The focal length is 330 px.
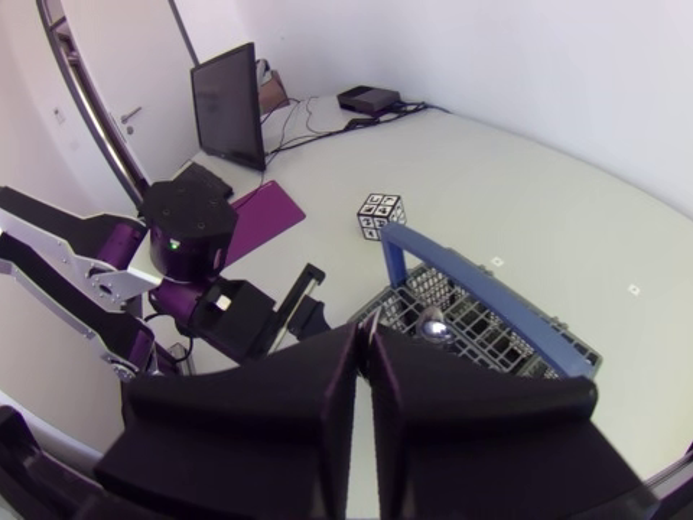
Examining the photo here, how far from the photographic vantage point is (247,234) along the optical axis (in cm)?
72.4

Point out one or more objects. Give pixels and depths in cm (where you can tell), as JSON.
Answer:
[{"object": "basket", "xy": [497, 340], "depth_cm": 27.4}, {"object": "black-and-white marker cube", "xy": [381, 215]}]

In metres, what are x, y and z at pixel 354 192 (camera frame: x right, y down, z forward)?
(0.017, -0.148, 0.717)

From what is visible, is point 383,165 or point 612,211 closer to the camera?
point 612,211

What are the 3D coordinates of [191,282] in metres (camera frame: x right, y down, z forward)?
(-0.116, 0.018, 0.227)

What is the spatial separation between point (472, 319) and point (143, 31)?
2.35 m

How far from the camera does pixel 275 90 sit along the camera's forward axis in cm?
199.0

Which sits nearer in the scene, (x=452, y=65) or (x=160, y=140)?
(x=452, y=65)

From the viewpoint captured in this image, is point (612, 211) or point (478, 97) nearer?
point (612, 211)

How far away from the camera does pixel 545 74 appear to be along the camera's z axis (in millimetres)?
535

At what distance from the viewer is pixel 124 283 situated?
0.718ft

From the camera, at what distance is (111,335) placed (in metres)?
0.34

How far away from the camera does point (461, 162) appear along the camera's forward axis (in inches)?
26.94

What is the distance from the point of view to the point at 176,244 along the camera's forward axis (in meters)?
0.19

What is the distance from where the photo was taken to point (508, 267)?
460 millimetres

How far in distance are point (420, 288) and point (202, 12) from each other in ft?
8.35

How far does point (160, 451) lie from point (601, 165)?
80.4 centimetres

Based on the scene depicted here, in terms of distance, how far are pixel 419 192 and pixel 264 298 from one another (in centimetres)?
50.6
